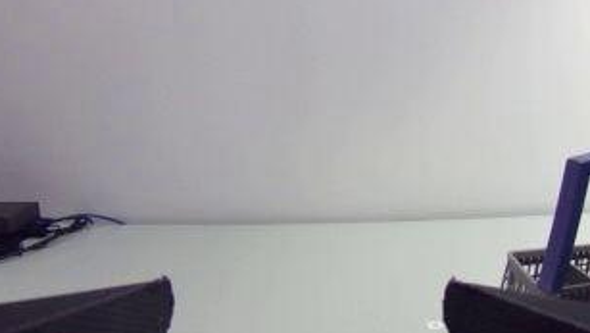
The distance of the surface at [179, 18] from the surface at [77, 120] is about 281mm.
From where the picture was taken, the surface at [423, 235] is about 706mm away.
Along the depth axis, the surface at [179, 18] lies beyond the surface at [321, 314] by 276mm.
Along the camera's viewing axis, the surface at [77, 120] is 777mm out.
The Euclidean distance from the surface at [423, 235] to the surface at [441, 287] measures 198mm.
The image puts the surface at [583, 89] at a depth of 757mm.
